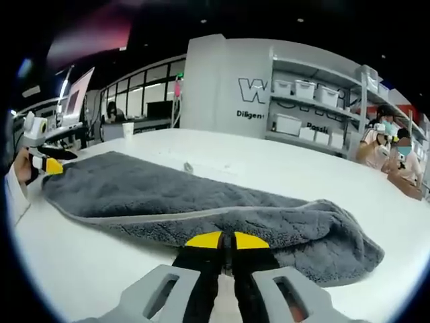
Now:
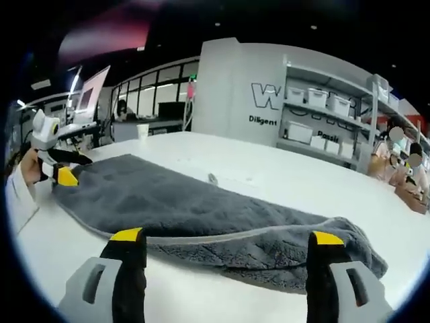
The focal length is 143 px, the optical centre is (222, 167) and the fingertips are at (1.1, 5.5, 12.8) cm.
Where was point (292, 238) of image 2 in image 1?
[259, 219]
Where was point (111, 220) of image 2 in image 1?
[86, 206]
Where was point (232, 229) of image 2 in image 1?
[191, 209]
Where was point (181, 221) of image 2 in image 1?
[143, 202]
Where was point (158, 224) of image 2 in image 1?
[122, 205]
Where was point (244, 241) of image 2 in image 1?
[201, 221]
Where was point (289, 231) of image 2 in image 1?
[257, 212]
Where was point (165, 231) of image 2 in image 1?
[128, 211]
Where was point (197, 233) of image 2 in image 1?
[156, 212]
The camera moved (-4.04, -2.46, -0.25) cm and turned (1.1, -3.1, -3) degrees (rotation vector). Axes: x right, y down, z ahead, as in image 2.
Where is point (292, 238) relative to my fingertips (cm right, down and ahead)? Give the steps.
Same point in image 1: (259, 219)
Lens distortion: too large to triangulate
Depth by eye: about 14.4 cm
Right of the camera: about 8.6 cm
Down from the camera: about 8.6 cm
From the fingertips = (right, down, depth) - fingertips = (8.6, 8.6, 14.4) - (1.1, 5.5, 12.8) = (7.5, 3.1, 1.6) cm
Between the fingers? no
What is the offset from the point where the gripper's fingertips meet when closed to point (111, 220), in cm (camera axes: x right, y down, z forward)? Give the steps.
Same point in image 1: (86, 206)
Lens distortion: too large to triangulate
Depth by eye: about 15.5 cm
Right of the camera: about -16.6 cm
Down from the camera: about 7.9 cm
From the fingertips = (right, down, depth) - fingertips = (-16.6, 7.9, 15.5) - (1.1, 5.5, 12.8) = (-17.7, 2.4, 2.7) cm
Between the fingers? no
